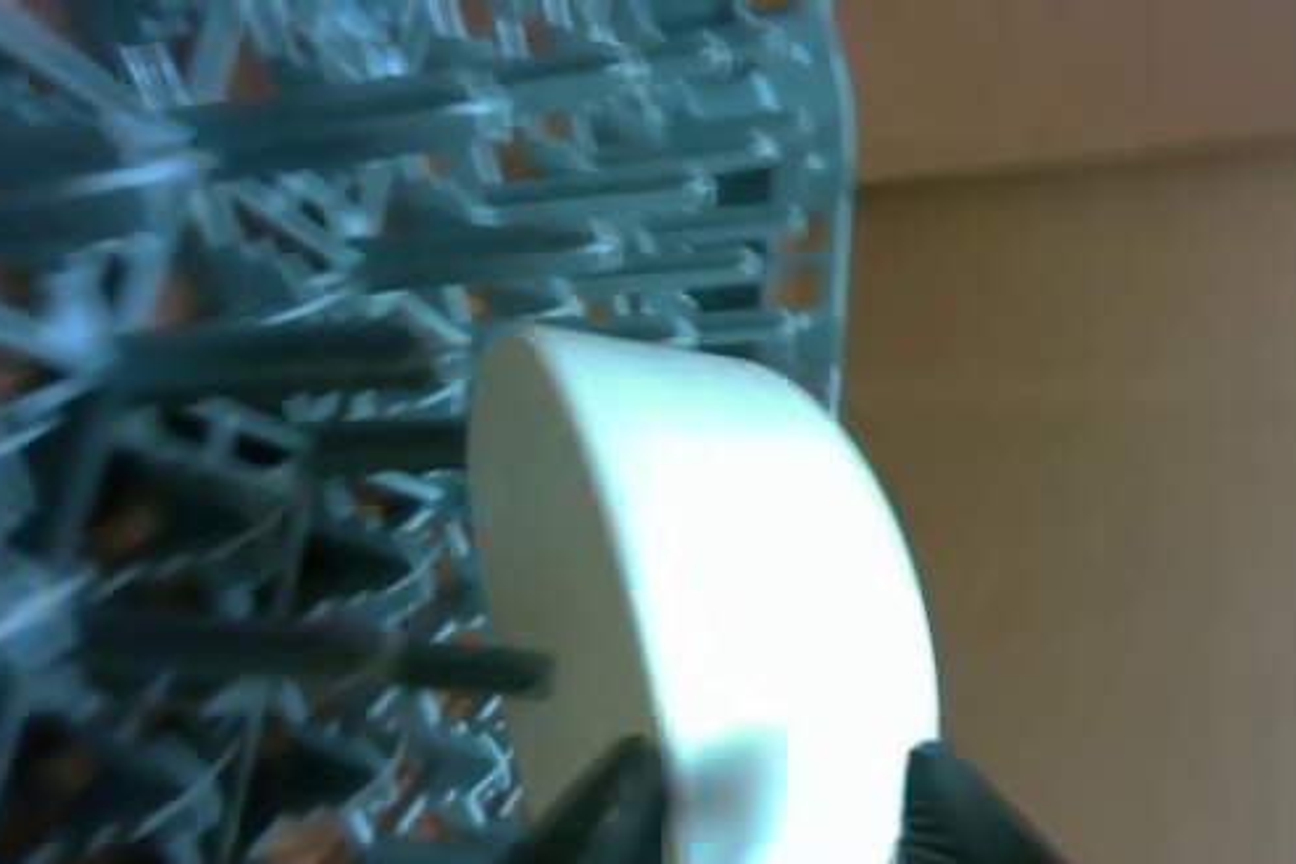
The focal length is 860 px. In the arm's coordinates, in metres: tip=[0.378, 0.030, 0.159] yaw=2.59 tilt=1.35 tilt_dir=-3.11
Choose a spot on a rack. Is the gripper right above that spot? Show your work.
Rack: pixel (264, 214)
Where the gripper would land: left of the picture
Gap right in the picture ≈ 0.056 m
Gap up in the picture ≈ 0.110 m
Picture right, in the arm's axes = (cos(yaw), sin(yaw)) = (cos(2.59), sin(2.59)) = (-0.852, 0.524)
Picture up, in the arm's axes = (-sin(yaw), cos(yaw)) = (-0.524, -0.852)
Move = gap right × picture right + gap up × picture up = 0.056 × (-0.852, 0.524) + 0.110 × (-0.524, -0.852) = (-0.105, -0.064) m
Target = tip + move = (0.378, 0.030) + (-0.105, -0.064) = (0.273, -0.034) m
Distance to move = √((-0.105)² + (-0.064)²) = 0.123 m
Lined up (within 0.02 m)? 0.123 ≥ 0.02, so no
